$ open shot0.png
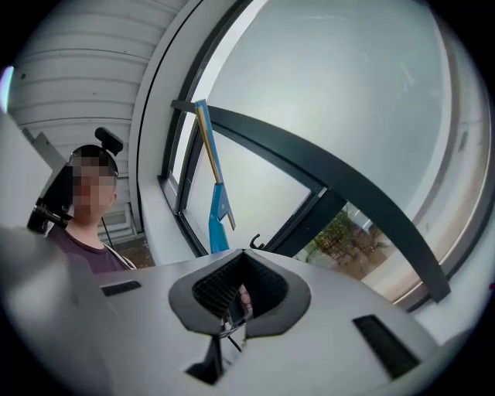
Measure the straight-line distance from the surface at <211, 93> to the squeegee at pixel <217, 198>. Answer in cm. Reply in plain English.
approx 87.8 cm
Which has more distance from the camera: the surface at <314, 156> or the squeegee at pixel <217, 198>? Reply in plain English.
The surface at <314, 156> is more distant.
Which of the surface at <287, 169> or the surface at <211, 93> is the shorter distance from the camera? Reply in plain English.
The surface at <287, 169>, it seems.
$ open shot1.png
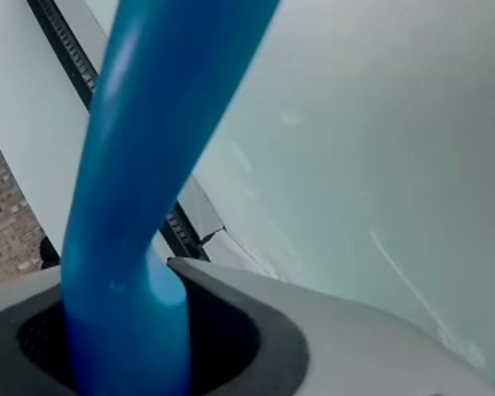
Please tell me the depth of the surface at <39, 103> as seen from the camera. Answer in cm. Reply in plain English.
The surface at <39, 103> sits about 36.3 cm away.
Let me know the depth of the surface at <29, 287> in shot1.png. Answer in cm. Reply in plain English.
The camera is 5.7 cm from the surface at <29, 287> in shot1.png.
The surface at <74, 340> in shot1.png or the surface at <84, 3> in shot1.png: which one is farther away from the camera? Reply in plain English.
The surface at <84, 3> in shot1.png, it's more distant.
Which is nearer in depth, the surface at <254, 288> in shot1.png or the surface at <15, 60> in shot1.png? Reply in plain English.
Looks like the surface at <254, 288> in shot1.png.
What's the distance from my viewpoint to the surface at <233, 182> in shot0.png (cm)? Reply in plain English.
Maybe 64.7 cm.
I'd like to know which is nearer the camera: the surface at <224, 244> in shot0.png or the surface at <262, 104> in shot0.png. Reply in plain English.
Pretty sure it's the surface at <224, 244> in shot0.png.
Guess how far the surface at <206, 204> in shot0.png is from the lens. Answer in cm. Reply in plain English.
Around 83.8 cm.
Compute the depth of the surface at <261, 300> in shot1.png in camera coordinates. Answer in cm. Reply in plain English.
The surface at <261, 300> in shot1.png sits about 8.2 cm away.
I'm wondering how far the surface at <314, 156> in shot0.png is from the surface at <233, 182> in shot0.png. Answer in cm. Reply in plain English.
They're about 44.5 cm apart.
